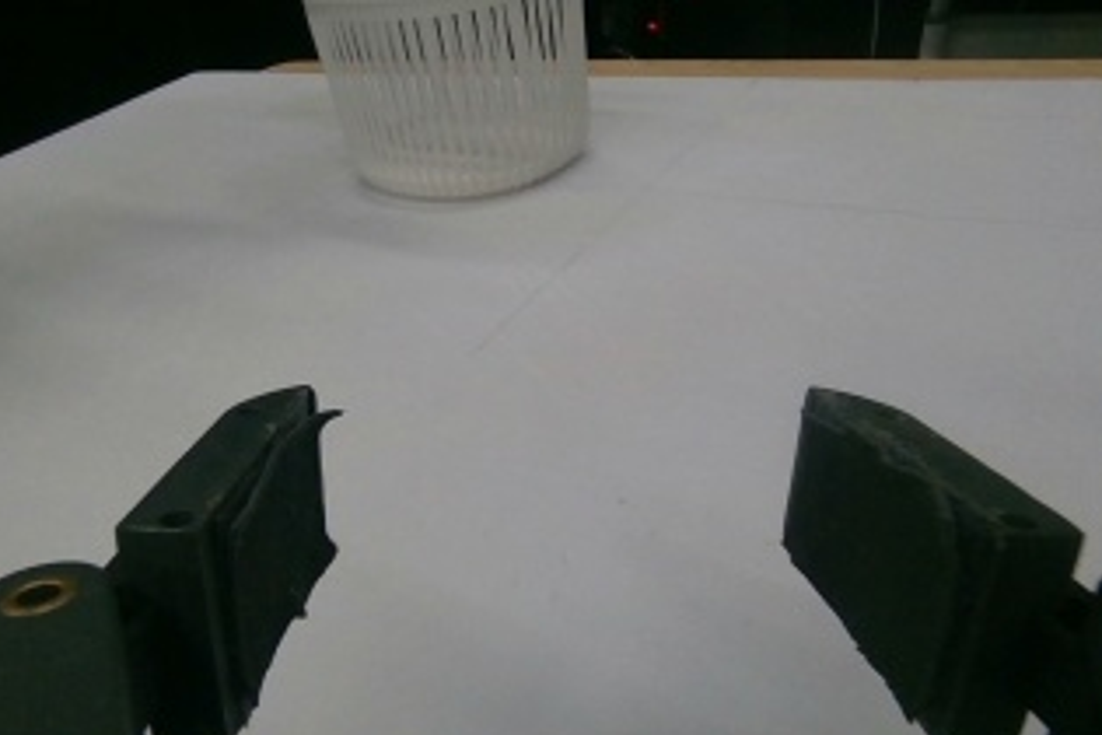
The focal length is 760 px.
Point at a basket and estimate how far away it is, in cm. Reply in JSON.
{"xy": [456, 89], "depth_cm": 31.6}
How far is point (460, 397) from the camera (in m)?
0.24
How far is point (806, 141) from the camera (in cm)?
34.1
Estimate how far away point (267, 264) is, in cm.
33.8
